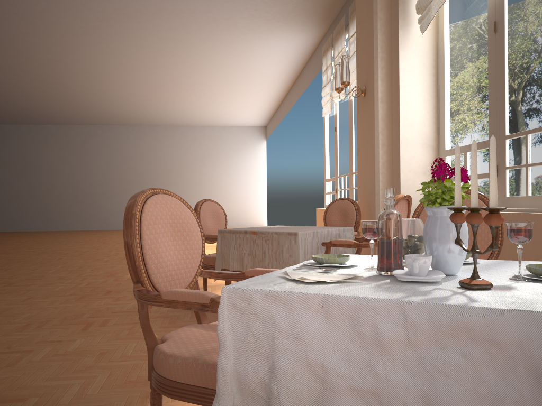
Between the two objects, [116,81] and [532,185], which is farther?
[116,81]

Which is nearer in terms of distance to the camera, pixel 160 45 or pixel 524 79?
pixel 524 79

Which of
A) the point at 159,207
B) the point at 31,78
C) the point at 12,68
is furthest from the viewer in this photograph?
the point at 31,78

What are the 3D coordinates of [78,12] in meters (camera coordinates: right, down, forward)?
(-3.08, -3.15, 7.52)

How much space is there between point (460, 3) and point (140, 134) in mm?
15756

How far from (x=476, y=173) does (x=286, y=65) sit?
32.8ft

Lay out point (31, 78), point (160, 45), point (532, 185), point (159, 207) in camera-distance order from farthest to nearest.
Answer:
point (31, 78)
point (160, 45)
point (532, 185)
point (159, 207)

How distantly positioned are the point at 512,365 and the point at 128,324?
3.08m

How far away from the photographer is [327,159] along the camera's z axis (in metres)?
8.16

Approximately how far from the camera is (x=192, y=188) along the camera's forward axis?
18263mm

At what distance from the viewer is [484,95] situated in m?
3.42

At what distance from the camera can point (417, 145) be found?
4.09 metres

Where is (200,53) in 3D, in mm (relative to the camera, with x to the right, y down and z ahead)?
(-1440, -3187, 9635)

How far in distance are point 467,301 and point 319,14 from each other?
765 cm

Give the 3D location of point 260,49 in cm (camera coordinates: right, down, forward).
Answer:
(-22, -320, 945)

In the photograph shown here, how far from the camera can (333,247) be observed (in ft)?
11.7

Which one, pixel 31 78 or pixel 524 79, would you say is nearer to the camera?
pixel 524 79

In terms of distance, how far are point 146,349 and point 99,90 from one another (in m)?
11.2

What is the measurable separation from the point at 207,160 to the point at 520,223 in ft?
57.9

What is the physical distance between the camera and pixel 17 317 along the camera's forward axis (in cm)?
371

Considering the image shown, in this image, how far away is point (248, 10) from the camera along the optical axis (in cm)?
754

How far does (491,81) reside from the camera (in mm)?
3312

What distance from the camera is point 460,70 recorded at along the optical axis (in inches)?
147
